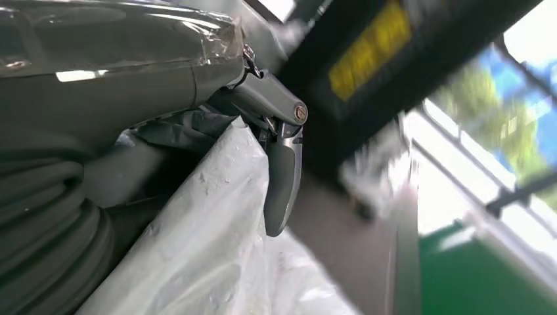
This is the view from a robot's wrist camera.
Question: Depth to point 295,88, please. Tell me briefly.
Answer: Point 295,88 is at a depth of 33 cm.

